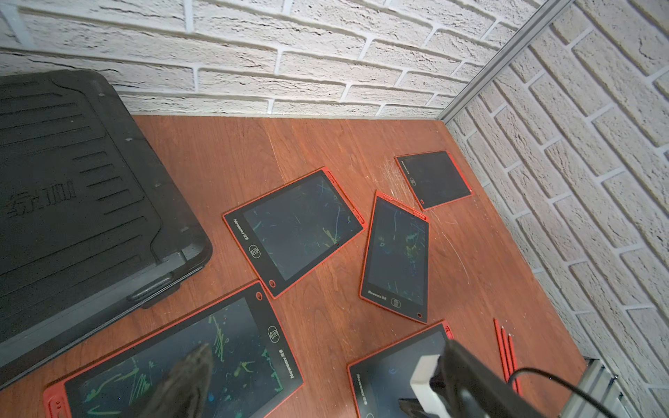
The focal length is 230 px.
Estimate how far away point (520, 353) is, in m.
0.480
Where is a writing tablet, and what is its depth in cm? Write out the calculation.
Pixel: (291, 227)
Endpoints: (246, 258), (342, 191)
Apparent size = sqrt((342 - 246)**2 + (258 - 191)**2) = 117 px
Actual size ~ 21.5 cm
Distance from the camera = focal length * actual size / apparent size = 230 * 21.5 / 117 = 42.3 cm
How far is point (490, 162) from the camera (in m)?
0.684
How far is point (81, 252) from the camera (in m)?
0.221
